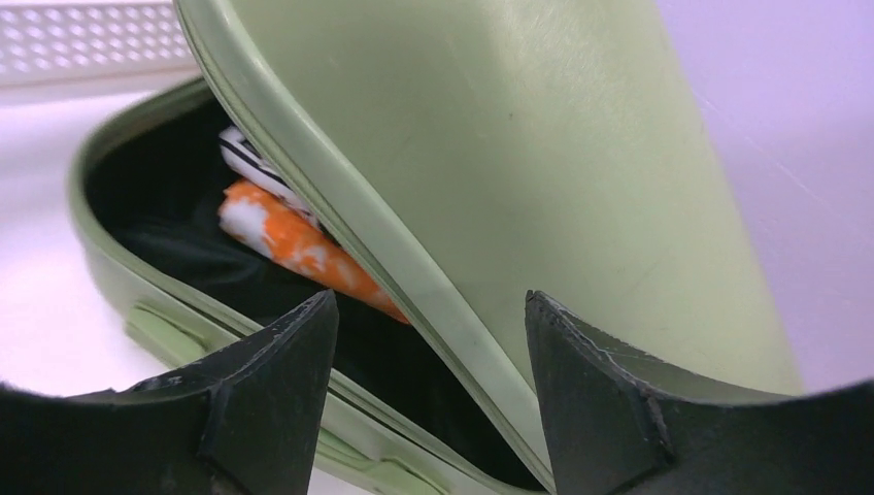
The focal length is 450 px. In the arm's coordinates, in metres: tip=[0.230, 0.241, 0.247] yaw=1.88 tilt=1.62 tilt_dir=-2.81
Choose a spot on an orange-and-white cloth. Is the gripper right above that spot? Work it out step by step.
Orange-and-white cloth: pixel (256, 219)
Where the gripper would land: (430, 299)
Error right in the picture ~ -0.070 m
Error up in the picture ~ 0.166 m
Picture right, in the arm's axes = (cos(yaw), sin(yaw)) = (cos(1.88), sin(1.88)) = (-0.304, 0.953)
Picture up, in the arm's axes = (-sin(yaw), cos(yaw)) = (-0.953, -0.304)
Move = error right * picture right + error up * picture up = -0.070 * (-0.304, 0.953) + 0.166 * (-0.953, -0.304) = (-0.137, -0.117) m
New position = tip + move = (0.230, 0.241) + (-0.137, -0.117) = (0.093, 0.124) m
Length of the move = sqrt((-0.137)**2 + (-0.117)**2) = 0.180 m
Lined up (within 0.02 m)? 0.180 >= 0.02, so no
